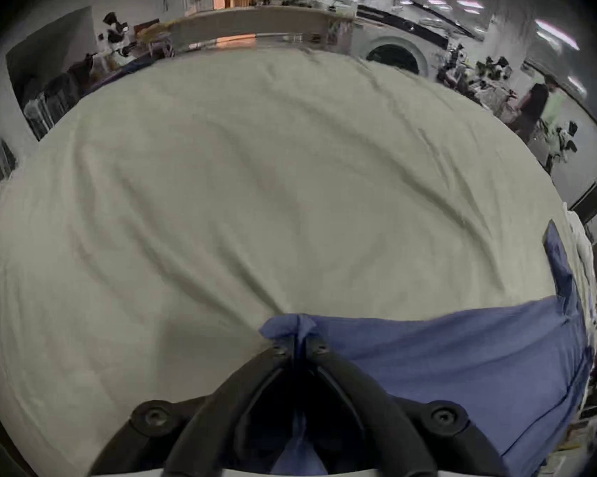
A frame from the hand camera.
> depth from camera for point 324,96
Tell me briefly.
Maybe 9 inches.
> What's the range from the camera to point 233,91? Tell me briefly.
Looks like 8 inches.
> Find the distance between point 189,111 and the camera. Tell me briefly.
Maybe 7 inches.
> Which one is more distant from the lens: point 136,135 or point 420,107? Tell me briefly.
That's point 420,107.
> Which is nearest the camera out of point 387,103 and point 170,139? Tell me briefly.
Point 170,139 sits closer.
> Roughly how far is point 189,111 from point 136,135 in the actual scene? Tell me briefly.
roughly 3 inches
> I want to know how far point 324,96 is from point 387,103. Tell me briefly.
Just about 4 inches.
